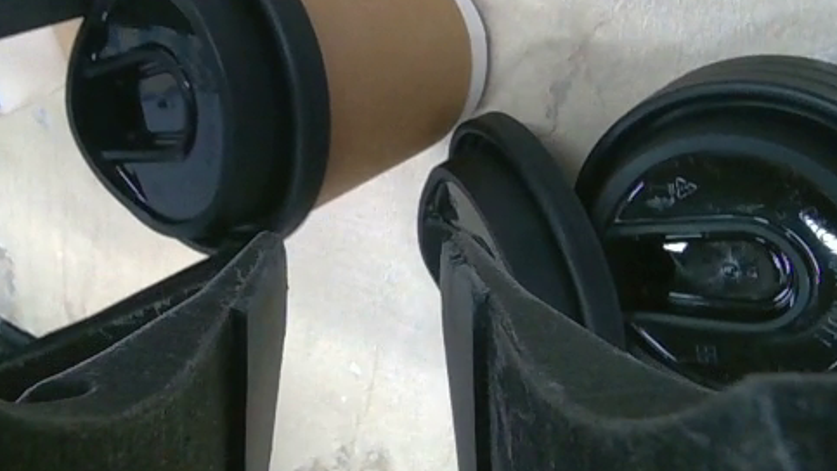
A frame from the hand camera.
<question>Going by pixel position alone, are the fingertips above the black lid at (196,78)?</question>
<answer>No.</answer>
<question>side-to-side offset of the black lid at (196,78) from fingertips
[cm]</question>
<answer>Left 3.8 cm.</answer>
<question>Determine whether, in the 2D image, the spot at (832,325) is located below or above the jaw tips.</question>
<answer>Below.</answer>
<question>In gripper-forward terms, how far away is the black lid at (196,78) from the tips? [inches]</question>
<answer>1.6 in.</answer>
